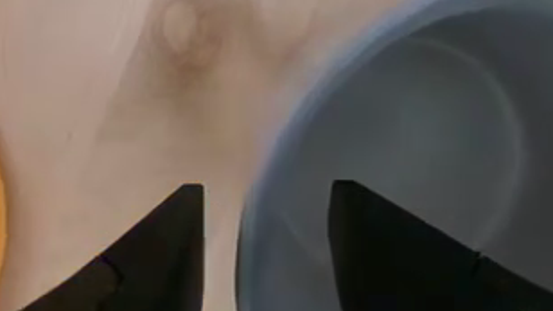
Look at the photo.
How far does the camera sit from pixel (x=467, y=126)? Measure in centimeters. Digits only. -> 17.8
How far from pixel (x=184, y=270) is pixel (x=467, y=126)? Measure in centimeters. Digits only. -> 12.2
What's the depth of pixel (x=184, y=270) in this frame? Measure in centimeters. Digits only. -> 7.9
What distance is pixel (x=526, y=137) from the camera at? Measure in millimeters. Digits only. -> 176
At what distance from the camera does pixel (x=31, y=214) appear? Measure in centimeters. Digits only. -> 17.1
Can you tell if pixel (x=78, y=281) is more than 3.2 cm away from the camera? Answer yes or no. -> Yes.
